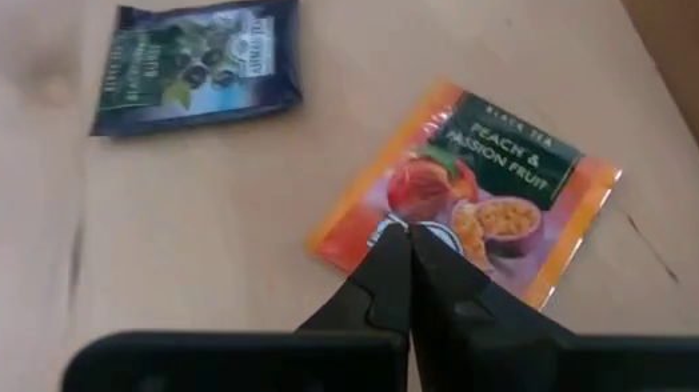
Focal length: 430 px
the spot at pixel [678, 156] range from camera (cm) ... 13
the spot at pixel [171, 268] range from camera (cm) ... 13
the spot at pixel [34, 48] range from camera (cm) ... 18
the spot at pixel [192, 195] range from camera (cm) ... 14
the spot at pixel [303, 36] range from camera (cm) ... 17
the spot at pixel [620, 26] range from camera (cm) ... 16
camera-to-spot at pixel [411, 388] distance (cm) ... 11
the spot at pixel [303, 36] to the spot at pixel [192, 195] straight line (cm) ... 8
